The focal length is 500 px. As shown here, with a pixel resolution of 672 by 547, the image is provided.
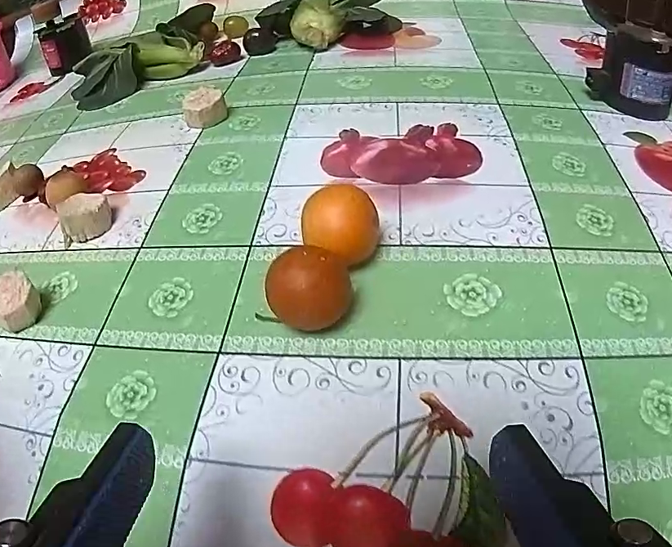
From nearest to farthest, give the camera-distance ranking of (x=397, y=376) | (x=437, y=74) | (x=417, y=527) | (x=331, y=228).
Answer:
(x=417, y=527) < (x=397, y=376) < (x=331, y=228) < (x=437, y=74)

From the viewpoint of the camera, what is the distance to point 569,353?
0.172 meters

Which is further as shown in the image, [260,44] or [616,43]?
[260,44]

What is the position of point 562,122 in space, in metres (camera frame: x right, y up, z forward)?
(0.146, 0.098, 0.292)

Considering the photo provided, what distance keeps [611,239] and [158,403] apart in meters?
0.210

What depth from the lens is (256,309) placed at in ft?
0.664

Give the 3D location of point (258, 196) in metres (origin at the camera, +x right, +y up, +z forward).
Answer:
(-0.040, 0.040, 0.259)

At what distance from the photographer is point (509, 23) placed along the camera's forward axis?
44.2 cm

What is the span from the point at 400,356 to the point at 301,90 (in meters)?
0.237

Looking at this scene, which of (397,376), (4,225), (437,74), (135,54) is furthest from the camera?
(135,54)

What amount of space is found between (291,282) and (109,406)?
3.34 inches

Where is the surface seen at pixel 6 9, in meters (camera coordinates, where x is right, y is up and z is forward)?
(-1.016, 0.841, 1.162)

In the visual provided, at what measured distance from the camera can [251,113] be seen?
0.328m

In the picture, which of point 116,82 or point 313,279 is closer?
point 313,279

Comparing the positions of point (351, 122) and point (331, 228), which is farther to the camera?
point (351, 122)

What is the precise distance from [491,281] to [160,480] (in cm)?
14.9

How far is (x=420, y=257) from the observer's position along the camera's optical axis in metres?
0.215

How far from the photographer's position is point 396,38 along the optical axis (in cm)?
41.8

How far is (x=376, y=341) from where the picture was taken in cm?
18.5

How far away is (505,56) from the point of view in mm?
376

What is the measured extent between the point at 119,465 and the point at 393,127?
0.255 m

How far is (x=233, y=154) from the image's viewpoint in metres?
0.290

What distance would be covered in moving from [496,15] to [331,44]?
18.9cm
